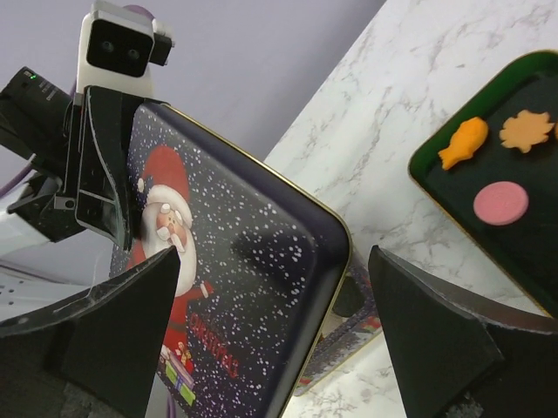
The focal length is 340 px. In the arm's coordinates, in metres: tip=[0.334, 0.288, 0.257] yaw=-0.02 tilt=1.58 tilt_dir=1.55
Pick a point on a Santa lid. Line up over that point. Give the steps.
Santa lid: pixel (166, 169)
Where the gripper would land: (273, 257)
Error right in the image ≈ -0.044 m
Error up in the image ≈ 0.059 m
Image right, in the arm's axes = (cos(yaw), sin(yaw)) = (cos(-0.02), sin(-0.02)) = (1.000, -0.020)
Image up, in the arm's axes = (-sin(yaw), cos(yaw)) = (0.020, 1.000)
Move = error right × image right + error up × image up = -0.044 × (1.000, -0.020) + 0.059 × (0.020, 1.000) = (-0.043, 0.060) m
Target = tip + move = (0.334, 0.288) + (-0.043, 0.060) = (0.291, 0.348) m
Length of the move = √((-0.043)² + 0.060²) = 0.074 m
Already lined up (within 0.02 m)? 0.074 ≥ 0.02, so no
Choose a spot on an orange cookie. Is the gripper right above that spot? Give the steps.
Orange cookie: pixel (524, 131)
Where the gripper would land: (273, 257)
Error right in the image ≈ 0.120 m
Error up in the image ≈ 0.188 m
Image right, in the arm's axes = (cos(yaw), sin(yaw)) = (cos(-0.02), sin(-0.02)) = (1.000, -0.020)
Image up, in the arm's axes = (-sin(yaw), cos(yaw)) = (0.020, 1.000)
Move = error right × image right + error up × image up = 0.120 × (1.000, -0.020) + 0.188 × (0.020, 1.000) = (0.124, 0.186) m
Target = tip + move = (0.334, 0.288) + (0.124, 0.186) = (0.458, 0.474) m
Length of the move = √(0.124² + 0.186²) = 0.224 m
Lined up (within 0.02 m)? 0.224 ≥ 0.02, so no
